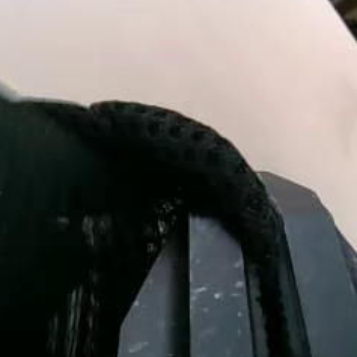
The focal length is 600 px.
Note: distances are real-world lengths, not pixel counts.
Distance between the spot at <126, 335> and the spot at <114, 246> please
3.1 centimeters
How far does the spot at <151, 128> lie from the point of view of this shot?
8.1 centimeters
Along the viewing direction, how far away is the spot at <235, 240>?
6.9 centimeters
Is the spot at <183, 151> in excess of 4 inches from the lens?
Nope
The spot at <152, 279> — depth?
6.6 centimeters
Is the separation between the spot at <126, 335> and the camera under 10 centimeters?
Yep
